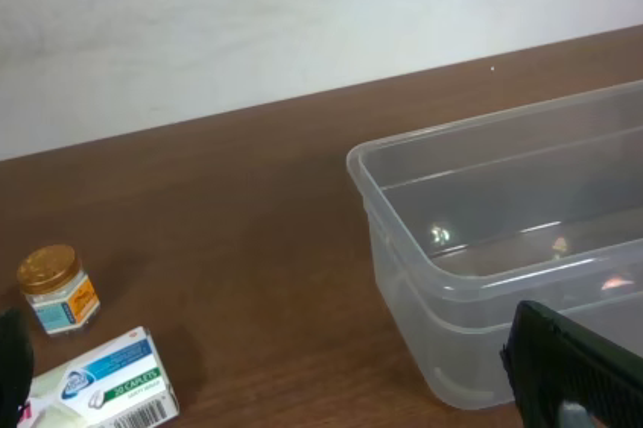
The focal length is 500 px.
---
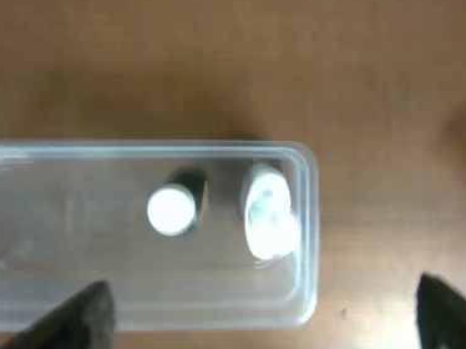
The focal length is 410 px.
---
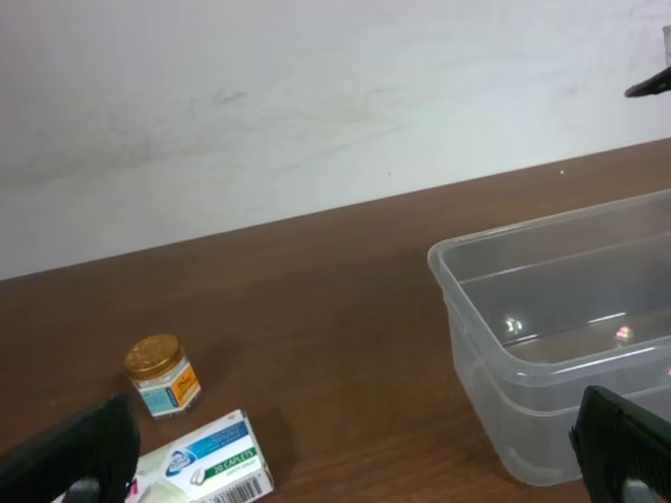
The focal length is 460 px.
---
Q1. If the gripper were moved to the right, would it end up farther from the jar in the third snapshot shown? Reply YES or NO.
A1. YES

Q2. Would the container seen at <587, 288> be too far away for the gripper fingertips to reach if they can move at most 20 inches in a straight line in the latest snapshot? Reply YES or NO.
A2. NO

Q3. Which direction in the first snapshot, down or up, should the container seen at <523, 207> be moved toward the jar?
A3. down

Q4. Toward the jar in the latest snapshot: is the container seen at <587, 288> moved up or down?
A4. down

